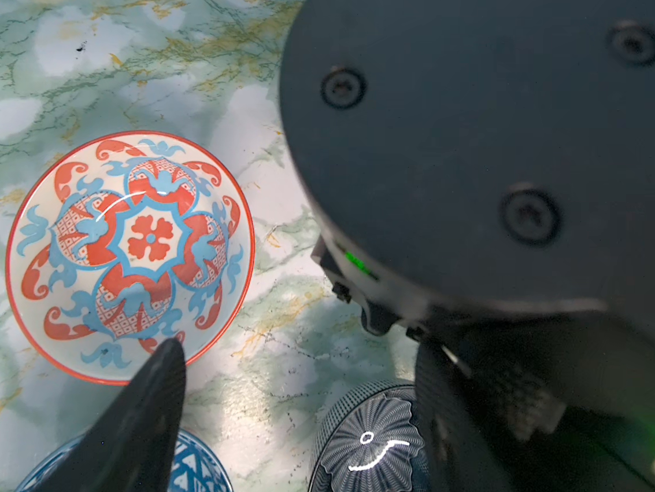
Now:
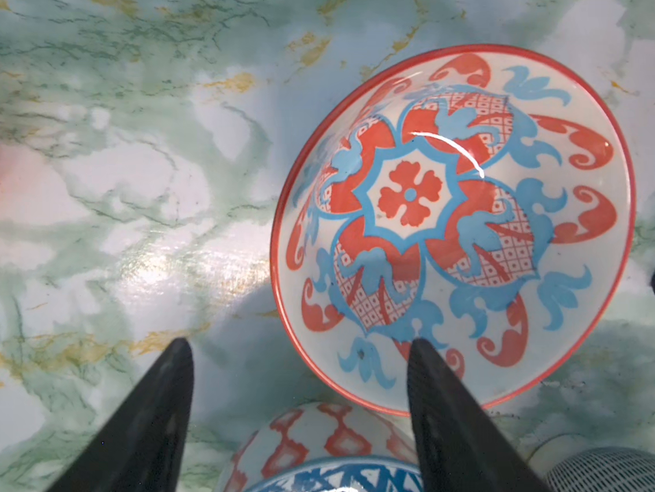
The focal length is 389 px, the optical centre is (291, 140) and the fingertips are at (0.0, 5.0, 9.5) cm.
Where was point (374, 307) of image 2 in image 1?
[131, 323]
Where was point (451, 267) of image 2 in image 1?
[192, 280]
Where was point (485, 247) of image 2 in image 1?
[209, 258]
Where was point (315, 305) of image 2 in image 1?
[65, 326]
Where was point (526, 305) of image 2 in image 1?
[222, 284]
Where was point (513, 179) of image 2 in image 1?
[209, 207]
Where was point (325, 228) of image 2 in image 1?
[85, 277]
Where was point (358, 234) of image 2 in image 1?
[118, 276]
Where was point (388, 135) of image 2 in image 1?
[122, 202]
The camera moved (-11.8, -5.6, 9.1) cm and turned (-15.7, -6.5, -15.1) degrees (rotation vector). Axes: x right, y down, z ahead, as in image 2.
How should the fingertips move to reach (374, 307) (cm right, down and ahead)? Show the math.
In image 1: (131, 323)
Lens distortion: small
Corrected for the turn = (131, 323) rotated by (15.7, 6.5, 15.1) degrees = (165, 165)
Shift in x = 165 - 374 = -209 px
Pixels from centre = 165 - 291 = -126 px
Depth = (focal length * move right - pixels from centre * move ahead) / shift = (389 * (-11.8) - (-126) * 9.1) / (-209) = (-4590.2 - (-1146.6)) / (-209) = -3443.6 / (-209) = 16.5 cm
Right of the camera: about 3.5 cm
Down from the camera: about 6.6 cm
From the fingertips = (right, down, depth) - fingertips = (3.5, 6.6, 16.5) - (0.0, 5.0, 9.5) = (3.5, 1.6, 7.0) cm
Between the fingers? no
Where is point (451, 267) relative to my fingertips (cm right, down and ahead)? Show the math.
In image 1: (192, 280)
Lens distortion: small
Corrected for the turn = (192, 280) rotated by (15.7, 6.5, 15.1) degrees = (224, 145)
Shift in x = 224 - 451 = -227 px
Pixels from centre = 224 - 291 = -67 px
Depth = (focal length * move right - pixels from centre * move ahead) / shift = (389 * (-11.8) - (-67) * 9.1) / (-227) = (-4590.2 - (-609.7)) / (-227) = -3980.5 / (-227) = 17.5 cm
Right of the camera: about 7.2 cm
Down from the camera: about 5.4 cm
From the fingertips = (right, down, depth) - fingertips = (7.2, 5.4, 17.5) - (0.0, 5.0, 9.5) = (7.2, 0.4, 8.0) cm
Between the fingers? no
